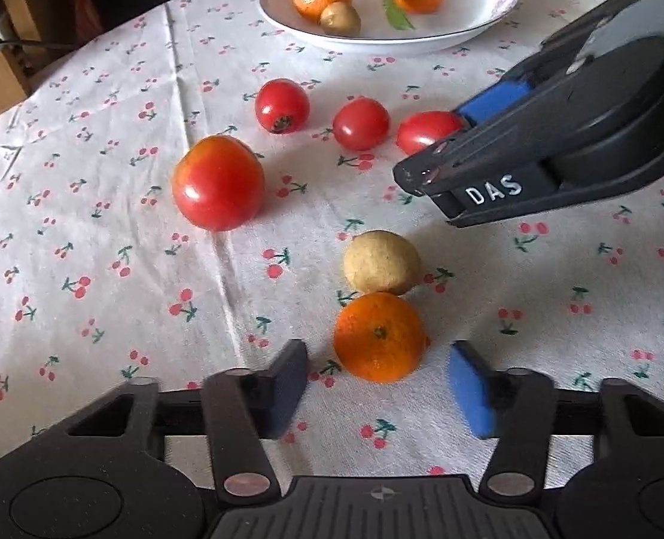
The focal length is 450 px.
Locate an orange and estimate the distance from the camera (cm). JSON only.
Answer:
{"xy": [380, 337], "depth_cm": 15.0}

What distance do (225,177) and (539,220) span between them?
142mm

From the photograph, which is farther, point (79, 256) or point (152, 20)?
point (152, 20)

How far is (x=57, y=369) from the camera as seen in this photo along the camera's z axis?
18.0 cm

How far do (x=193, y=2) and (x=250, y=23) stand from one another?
0.09 metres

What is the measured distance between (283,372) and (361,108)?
0.14m

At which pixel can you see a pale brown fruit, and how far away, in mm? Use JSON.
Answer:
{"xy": [381, 263], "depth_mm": 165}

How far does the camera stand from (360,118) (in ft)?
0.69

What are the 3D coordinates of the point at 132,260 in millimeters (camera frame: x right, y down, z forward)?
(-99, -4, 207)

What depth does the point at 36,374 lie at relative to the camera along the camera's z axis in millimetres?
179

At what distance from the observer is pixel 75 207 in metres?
0.23

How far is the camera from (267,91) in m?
0.22

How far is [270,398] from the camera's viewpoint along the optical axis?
10.8 cm

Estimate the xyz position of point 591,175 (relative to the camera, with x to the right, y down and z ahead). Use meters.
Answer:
(0.058, -0.021, 0.087)

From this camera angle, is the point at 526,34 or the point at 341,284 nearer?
the point at 341,284

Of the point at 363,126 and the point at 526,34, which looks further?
the point at 526,34

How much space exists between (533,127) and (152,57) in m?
0.31

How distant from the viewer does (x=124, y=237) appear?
0.21 m

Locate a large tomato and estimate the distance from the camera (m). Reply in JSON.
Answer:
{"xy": [217, 182], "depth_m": 0.183}

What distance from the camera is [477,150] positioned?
0.12 m

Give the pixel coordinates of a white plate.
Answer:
[479,20]

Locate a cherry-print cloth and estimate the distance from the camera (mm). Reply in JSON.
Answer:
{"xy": [84, 229], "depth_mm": 222}
